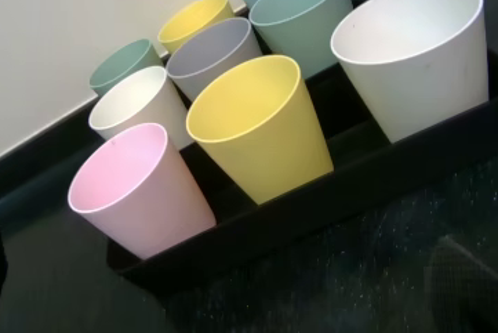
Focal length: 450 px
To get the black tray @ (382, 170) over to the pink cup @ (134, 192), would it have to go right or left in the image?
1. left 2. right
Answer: 1
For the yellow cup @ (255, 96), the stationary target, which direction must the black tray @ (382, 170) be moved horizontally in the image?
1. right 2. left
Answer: 2
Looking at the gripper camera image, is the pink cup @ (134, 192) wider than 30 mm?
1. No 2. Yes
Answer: 2
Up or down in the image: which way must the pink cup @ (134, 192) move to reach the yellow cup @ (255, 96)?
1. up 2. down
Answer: 1
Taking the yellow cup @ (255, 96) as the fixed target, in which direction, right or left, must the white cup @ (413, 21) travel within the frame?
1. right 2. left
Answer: 2
